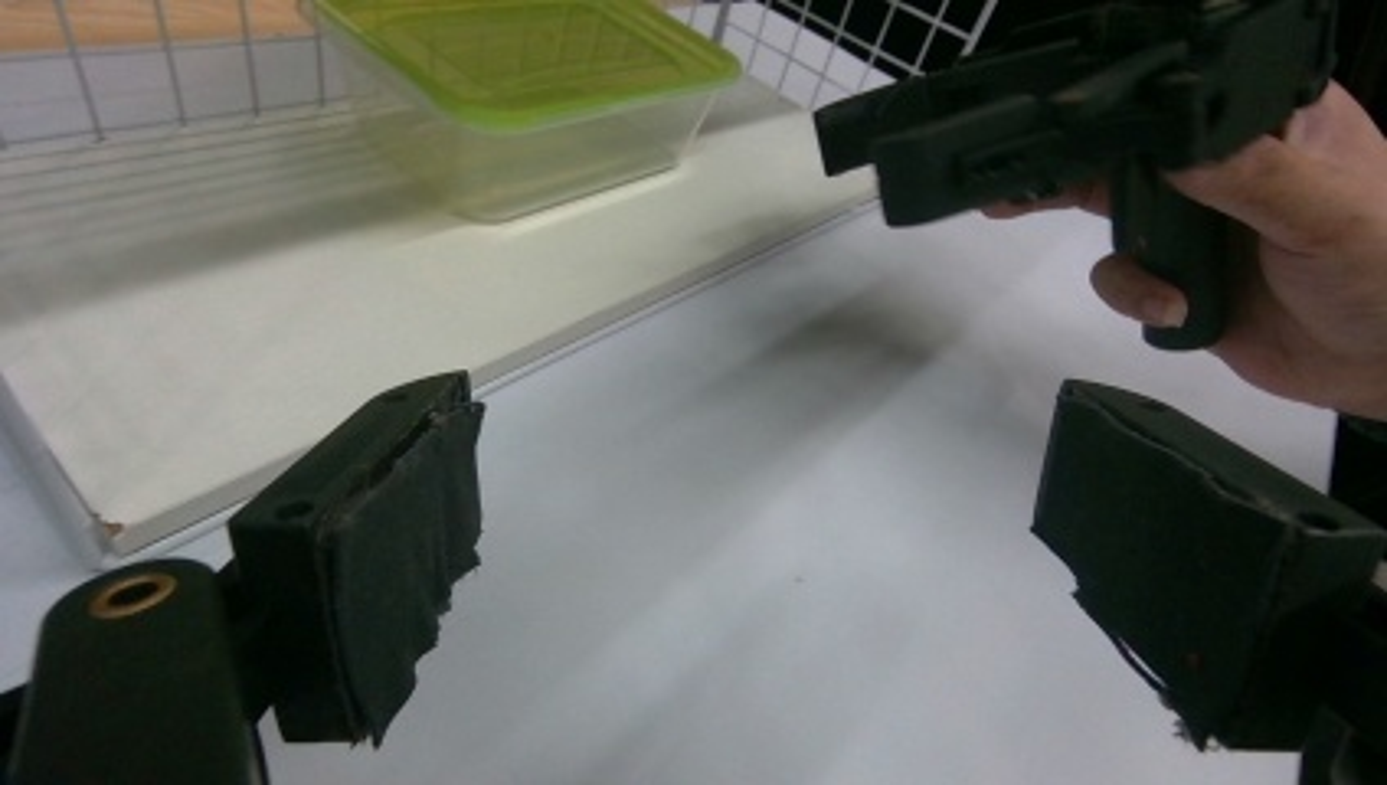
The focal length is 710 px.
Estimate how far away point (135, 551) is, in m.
0.162
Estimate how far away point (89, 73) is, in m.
0.267
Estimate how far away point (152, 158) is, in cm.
24.1
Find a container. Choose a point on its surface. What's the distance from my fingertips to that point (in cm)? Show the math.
Where the fingertips would meet: pixel (754, 440), depth ≈ 11.4 cm
Container: pixel (531, 103), depth ≈ 23.5 cm
Forward = object depth − fingertip depth = 23.5 − 11.4 = 12.1 cm
Right of the fingertips ≈ -6.3 cm
Down from the fingertips ≈ -10.4 cm
Straight-line distance = √(forward² + right² + down²) = √(12.1² + (-6.3)² + (-10.4)²) = 17.2 cm
